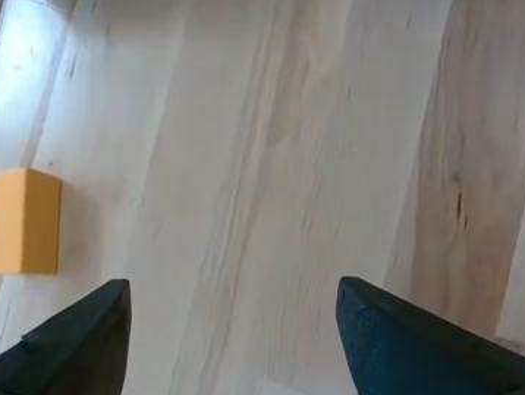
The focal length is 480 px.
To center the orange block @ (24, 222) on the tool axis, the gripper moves 109 mm left and 37 mm down.
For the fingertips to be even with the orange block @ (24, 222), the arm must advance 155 mm.
